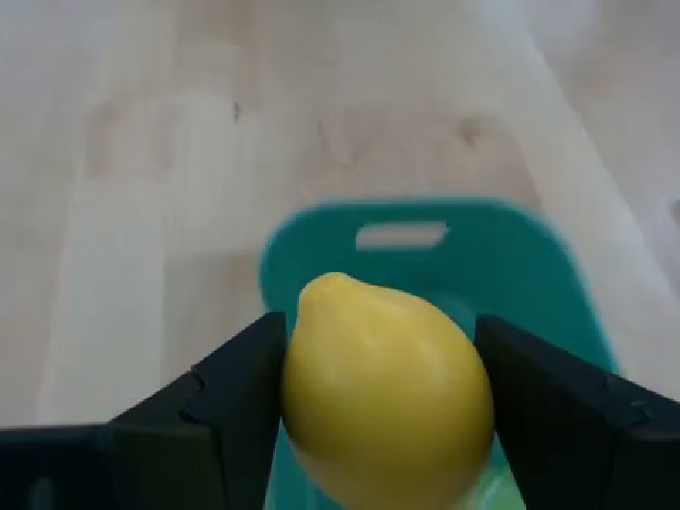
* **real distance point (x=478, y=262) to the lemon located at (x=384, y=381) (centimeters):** 10
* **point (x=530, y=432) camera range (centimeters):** 8
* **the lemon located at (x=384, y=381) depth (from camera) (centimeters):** 8
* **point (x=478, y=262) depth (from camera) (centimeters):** 17
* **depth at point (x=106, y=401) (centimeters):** 18
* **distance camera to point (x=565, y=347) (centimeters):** 16
